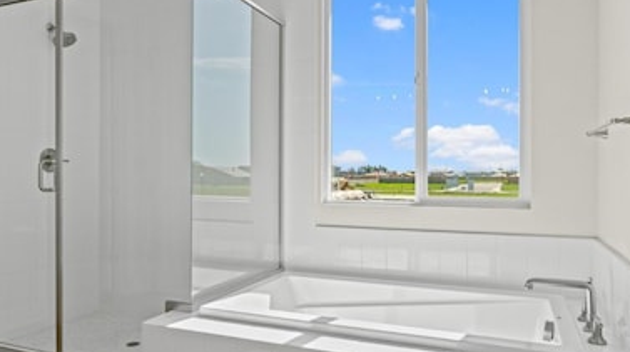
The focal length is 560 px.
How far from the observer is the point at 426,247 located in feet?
9.38

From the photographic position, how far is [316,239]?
10.1 ft

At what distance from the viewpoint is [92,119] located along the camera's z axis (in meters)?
2.71

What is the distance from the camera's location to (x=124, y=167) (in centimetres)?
267

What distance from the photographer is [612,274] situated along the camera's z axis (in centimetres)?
210

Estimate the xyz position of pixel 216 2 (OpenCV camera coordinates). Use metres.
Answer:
(-0.46, -0.80, 2.57)

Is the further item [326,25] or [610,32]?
[326,25]

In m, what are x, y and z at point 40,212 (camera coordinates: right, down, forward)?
(-1.39, 0.19, 2.80)

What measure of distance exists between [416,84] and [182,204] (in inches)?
53.9

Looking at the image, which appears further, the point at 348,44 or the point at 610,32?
the point at 348,44

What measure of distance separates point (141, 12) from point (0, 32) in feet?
2.84

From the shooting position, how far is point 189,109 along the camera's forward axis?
243 centimetres

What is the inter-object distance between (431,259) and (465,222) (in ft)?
0.81

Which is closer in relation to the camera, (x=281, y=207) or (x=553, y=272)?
(x=553, y=272)

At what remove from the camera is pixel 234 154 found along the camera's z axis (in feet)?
9.04

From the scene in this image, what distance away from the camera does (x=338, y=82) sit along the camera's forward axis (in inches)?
123

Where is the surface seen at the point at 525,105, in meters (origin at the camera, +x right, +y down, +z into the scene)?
(1.02, -0.34, 2.77)

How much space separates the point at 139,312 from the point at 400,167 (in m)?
1.51

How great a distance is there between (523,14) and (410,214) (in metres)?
1.14

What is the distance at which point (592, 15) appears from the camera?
258 centimetres

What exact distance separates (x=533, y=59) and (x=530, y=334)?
50.0 inches
